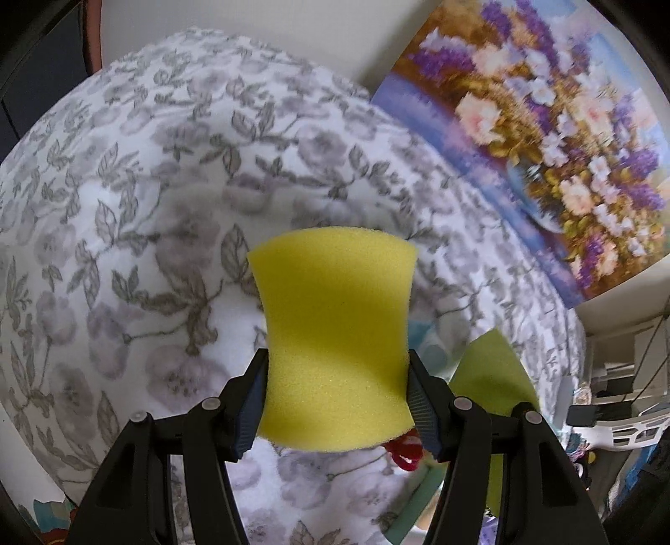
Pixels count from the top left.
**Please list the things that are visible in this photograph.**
A yellow sponge, black gripper jaws, a floral-patterned cloth, a colourful painting of flowers and a green item are visible.

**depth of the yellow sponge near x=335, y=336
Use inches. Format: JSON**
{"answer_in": 4.1}

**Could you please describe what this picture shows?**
The picture shows a black two-fingered gripper holding a yellow sponge above a surface covered with a grey and white floral cloth, with a colourful flower painting at the upper right.

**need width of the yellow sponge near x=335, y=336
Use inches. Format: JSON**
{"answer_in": 2.4}

